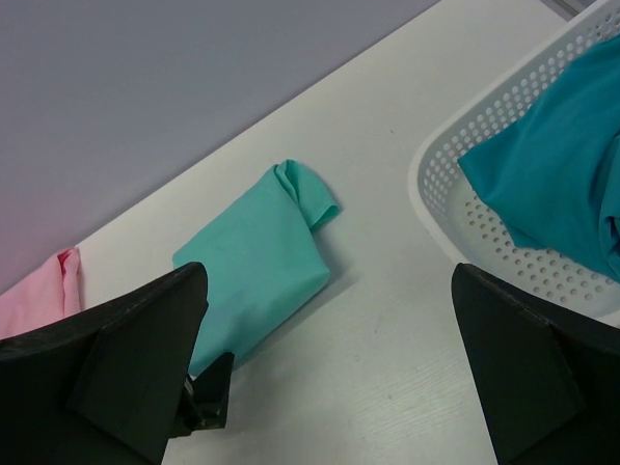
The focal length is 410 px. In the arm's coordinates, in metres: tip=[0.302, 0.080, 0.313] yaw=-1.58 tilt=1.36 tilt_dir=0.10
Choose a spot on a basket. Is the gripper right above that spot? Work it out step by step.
Basket: pixel (466, 228)
Where the gripper would land: (474, 361)
Gap right in the image ≈ 0.014 m
Gap up in the image ≈ 0.137 m
Image right, in the arm's axes = (cos(yaw), sin(yaw)) = (cos(-1.58), sin(-1.58)) = (-0.009, -1.000)
Image up, in the arm's axes = (-sin(yaw), cos(yaw)) = (1.000, -0.009)
Move = gap right · image right + gap up · image up = 0.014 · (-0.009, -1.000) + 0.137 · (1.000, -0.009) = (0.137, -0.015) m
Target = tip + move = (0.302, 0.080) + (0.137, -0.015) = (0.439, 0.065) m
Distance to move = √(0.137² + (-0.015)²) = 0.138 m
Lined up (within 0.02 m)? 0.138 ≥ 0.02, so no
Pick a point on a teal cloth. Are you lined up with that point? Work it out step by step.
Teal cloth: pixel (259, 254)
Where the gripper would land: (474, 361)
Gap right in the image ≈ -0.229 m
Gap up in the image ≈ 0.134 m
Image right, in the arm's axes = (cos(yaw), sin(yaw)) = (cos(-1.58), sin(-1.58)) = (-0.009, -1.000)
Image up, in the arm's axes = (-sin(yaw), cos(yaw)) = (1.000, -0.009)
Move = gap right · image right + gap up · image up = -0.229 · (-0.009, -1.000) + 0.134 · (1.000, -0.009) = (0.136, 0.228) m
Target = tip + move = (0.302, 0.080) + (0.136, 0.228) = (0.438, 0.308) m
Distance to move = √(0.136² + 0.228²) = 0.265 m
Lined up (within 0.02 m)? 0.265 ≥ 0.02, so no
